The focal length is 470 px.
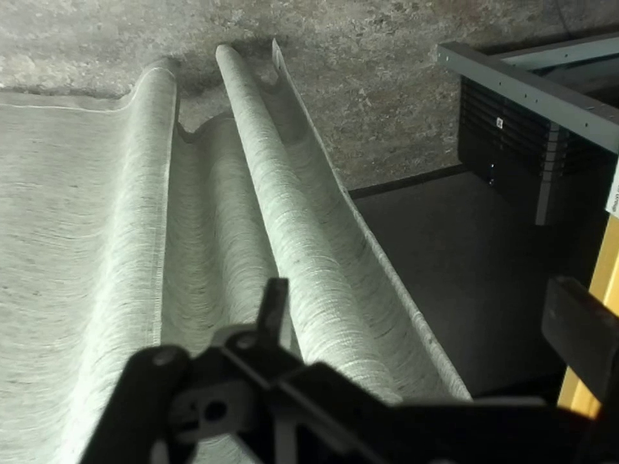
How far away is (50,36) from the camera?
1.232 metres

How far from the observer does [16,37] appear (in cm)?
122.2

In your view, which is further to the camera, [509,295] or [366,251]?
[509,295]

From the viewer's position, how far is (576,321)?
137 millimetres

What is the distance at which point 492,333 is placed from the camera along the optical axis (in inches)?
81.91

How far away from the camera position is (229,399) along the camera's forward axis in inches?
4.54

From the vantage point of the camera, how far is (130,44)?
1.270 metres

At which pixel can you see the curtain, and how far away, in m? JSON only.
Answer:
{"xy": [32, 270], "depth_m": 0.680}

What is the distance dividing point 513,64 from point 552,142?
0.268 m

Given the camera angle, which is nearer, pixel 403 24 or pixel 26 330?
pixel 26 330

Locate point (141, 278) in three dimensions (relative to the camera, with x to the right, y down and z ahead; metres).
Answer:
(-0.168, 0.047, 0.480)

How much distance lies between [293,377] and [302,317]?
30.1 cm

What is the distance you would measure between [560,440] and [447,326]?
2024mm

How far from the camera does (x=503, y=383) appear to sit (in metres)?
2.287

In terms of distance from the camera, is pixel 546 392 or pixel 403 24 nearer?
pixel 403 24

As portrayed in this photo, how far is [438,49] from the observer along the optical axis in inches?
55.65

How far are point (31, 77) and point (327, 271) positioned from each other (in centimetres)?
122.0

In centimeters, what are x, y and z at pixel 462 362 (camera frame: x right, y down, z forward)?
(70.2, 59.9, 214.4)
